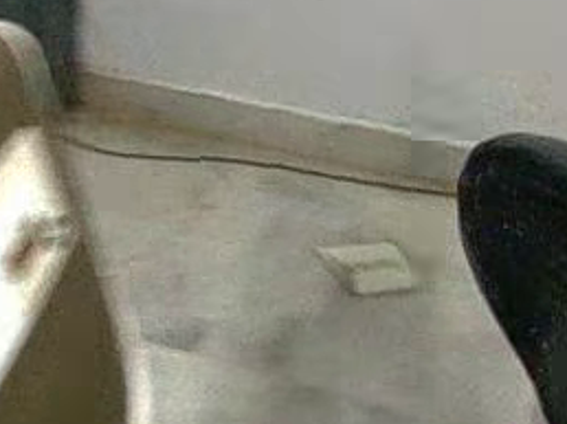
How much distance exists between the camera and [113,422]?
0.385 metres

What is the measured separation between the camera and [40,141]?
32.5 cm

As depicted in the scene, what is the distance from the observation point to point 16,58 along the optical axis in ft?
1.022

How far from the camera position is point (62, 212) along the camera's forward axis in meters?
0.336

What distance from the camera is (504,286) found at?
0.328 feet

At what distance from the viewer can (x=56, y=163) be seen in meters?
0.335

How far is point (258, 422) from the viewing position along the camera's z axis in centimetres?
104.9

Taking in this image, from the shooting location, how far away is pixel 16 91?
310 millimetres
